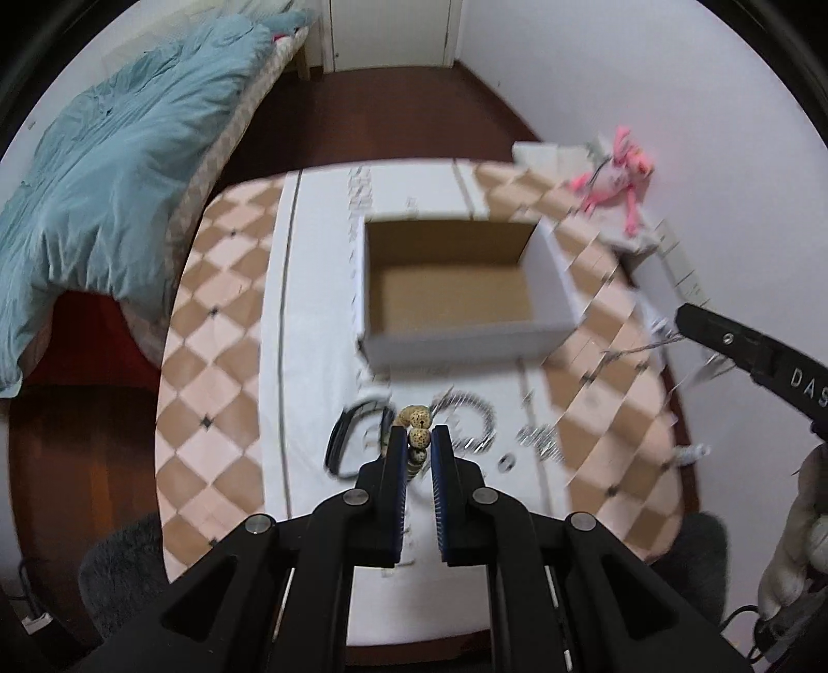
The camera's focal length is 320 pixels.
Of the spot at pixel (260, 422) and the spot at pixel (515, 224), the spot at pixel (515, 224) is higher.
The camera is twenty-seven centimetres above the table.
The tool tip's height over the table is fourteen centimetres.
